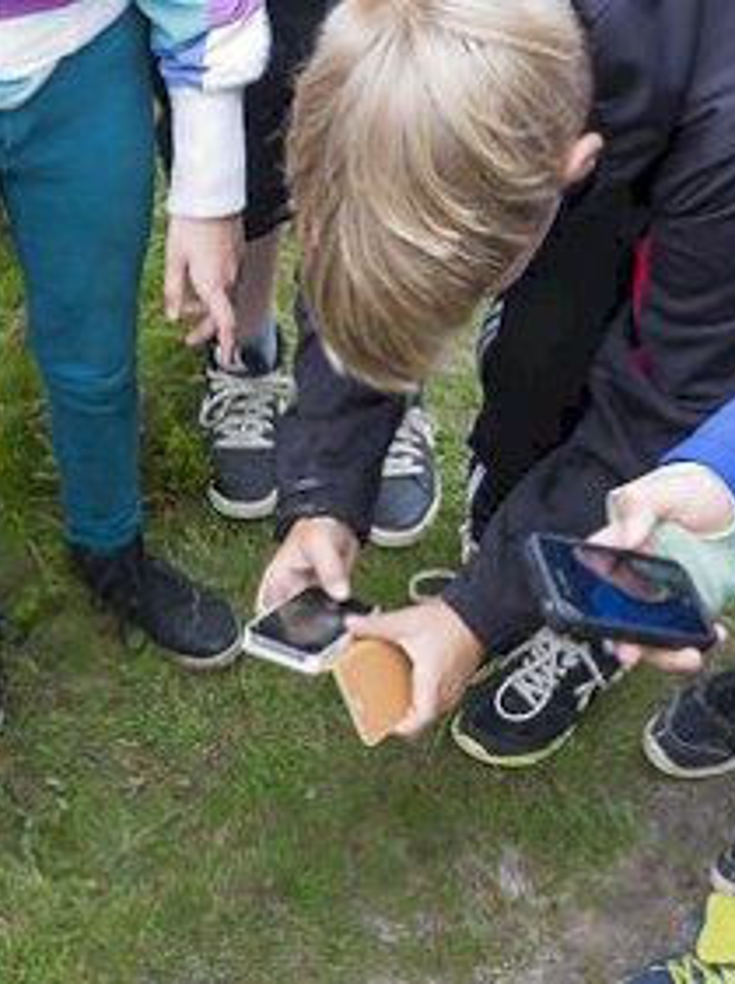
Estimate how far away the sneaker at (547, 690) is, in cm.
289.5
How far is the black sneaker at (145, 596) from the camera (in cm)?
309.0
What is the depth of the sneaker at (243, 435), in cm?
335.5
